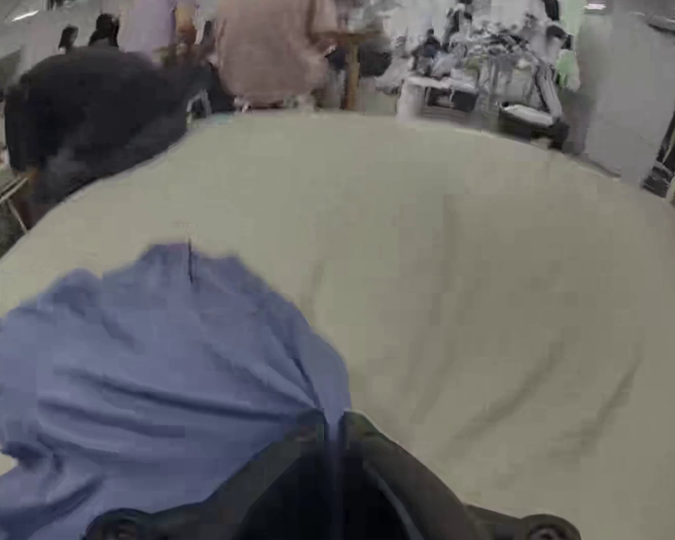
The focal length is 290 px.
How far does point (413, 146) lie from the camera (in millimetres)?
579

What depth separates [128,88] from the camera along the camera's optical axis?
19.60 inches

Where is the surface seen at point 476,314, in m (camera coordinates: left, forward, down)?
(-0.132, 0.257, 0.041)

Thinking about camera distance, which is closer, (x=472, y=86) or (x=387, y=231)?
(x=387, y=231)

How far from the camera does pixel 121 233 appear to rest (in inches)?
14.51

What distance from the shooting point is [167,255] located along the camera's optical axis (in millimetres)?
289

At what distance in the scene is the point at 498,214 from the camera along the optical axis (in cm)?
39.3

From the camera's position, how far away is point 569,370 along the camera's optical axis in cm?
21.0

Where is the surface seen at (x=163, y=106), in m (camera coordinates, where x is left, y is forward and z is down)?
(0.439, 0.594, -0.427)

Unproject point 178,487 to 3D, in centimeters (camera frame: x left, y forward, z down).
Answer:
(9.7, 12.7, 13.0)

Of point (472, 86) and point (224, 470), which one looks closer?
point (224, 470)

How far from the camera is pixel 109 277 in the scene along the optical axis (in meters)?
0.262

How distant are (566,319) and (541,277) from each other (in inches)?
2.52

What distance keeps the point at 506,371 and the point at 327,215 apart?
27.3 cm

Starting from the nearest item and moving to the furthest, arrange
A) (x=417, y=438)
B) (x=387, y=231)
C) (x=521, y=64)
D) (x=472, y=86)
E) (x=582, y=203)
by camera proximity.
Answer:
(x=417, y=438) → (x=387, y=231) → (x=582, y=203) → (x=521, y=64) → (x=472, y=86)

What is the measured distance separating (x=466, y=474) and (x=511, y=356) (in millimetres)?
114

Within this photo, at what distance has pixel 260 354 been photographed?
0.646 ft

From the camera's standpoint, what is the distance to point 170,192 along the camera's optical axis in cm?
45.6

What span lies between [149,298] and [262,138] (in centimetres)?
51.5

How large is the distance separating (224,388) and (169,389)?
41 mm

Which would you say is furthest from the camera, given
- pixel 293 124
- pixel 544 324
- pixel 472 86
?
pixel 472 86

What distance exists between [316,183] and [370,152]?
0.561 feet
